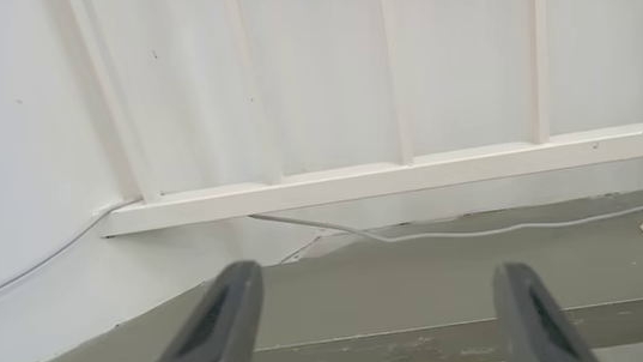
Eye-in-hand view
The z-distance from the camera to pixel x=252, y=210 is 88.3 cm.
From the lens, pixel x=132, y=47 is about 88.2 cm away.
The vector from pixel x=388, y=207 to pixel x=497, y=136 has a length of 29.2 cm.
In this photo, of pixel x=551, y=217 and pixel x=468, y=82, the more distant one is pixel x=551, y=217.
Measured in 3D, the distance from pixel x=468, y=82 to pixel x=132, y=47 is 48.9 cm.
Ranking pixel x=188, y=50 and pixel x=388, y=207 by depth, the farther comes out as pixel x=388, y=207.
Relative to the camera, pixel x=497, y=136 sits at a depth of 90.0 cm.
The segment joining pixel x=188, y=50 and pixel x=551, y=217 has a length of 66.3 cm.
